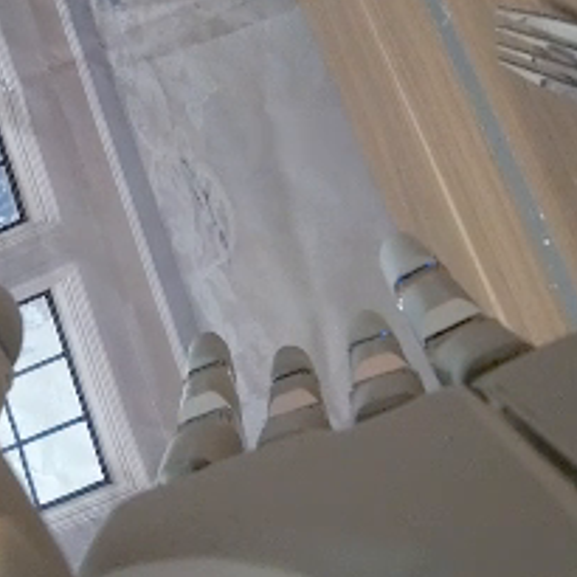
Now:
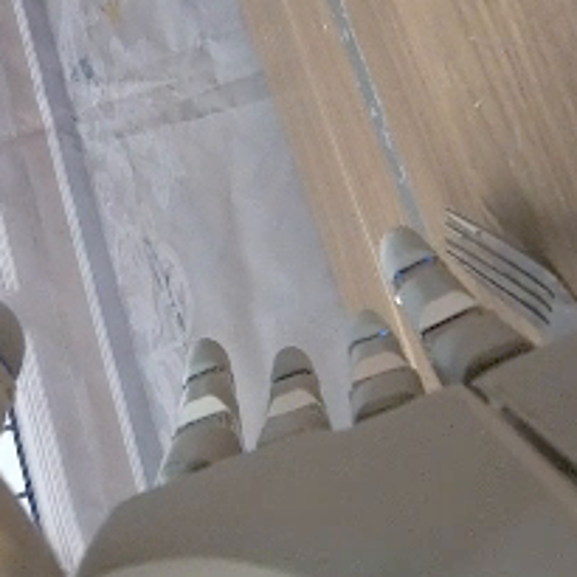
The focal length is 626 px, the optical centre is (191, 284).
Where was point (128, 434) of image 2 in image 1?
[178, 354]
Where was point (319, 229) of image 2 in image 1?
[358, 132]
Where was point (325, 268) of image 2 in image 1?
[366, 172]
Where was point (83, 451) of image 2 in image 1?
[136, 372]
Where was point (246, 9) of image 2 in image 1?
out of view
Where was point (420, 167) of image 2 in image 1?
out of view
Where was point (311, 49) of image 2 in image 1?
out of view
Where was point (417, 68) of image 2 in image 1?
out of view
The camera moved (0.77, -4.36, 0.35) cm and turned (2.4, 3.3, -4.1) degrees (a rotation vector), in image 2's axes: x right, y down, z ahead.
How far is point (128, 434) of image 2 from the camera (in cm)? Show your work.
Match in image 1: (178, 354)
Lens distortion: small, but non-square pixels can throw off triangulation
Depth ≈ 53.9 cm
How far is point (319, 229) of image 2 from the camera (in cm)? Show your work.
Match in image 1: (358, 132)
Lens distortion: small, but non-square pixels can throw off triangulation
Depth ≈ 54.0 cm
